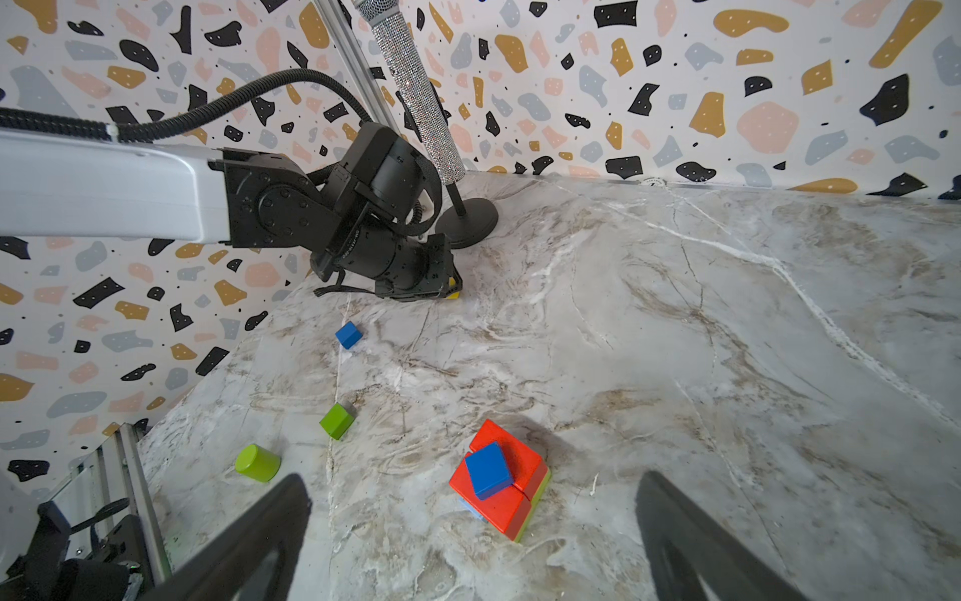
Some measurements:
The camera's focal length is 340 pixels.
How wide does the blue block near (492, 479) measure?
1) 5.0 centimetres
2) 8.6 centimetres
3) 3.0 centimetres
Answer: 3
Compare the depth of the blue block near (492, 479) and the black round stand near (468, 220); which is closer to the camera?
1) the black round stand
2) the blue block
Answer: 2
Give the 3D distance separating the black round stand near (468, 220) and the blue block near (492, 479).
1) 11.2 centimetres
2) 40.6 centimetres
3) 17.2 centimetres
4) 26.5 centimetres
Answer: 2
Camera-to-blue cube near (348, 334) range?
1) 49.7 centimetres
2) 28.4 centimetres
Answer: 1
